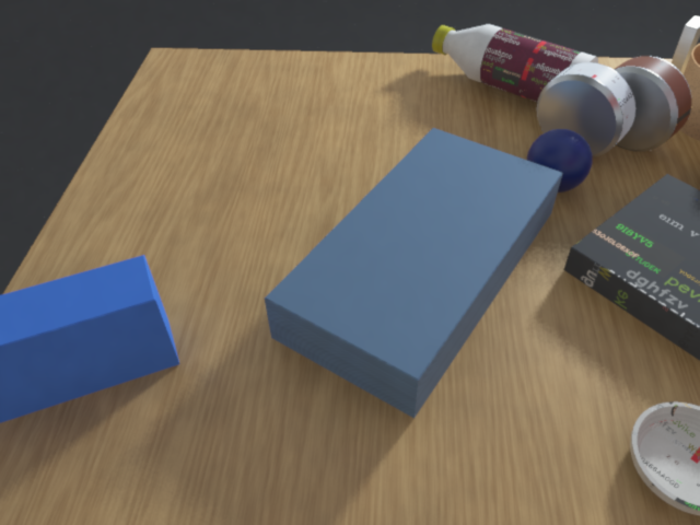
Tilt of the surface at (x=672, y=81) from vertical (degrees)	58°
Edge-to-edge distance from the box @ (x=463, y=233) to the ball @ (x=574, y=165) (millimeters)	10 mm
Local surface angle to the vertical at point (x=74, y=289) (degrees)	90°
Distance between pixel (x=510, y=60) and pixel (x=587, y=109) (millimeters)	121 mm
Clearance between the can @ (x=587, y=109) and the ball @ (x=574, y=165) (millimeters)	20 mm
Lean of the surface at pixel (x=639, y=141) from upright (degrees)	0°
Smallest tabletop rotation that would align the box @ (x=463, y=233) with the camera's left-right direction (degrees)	56°
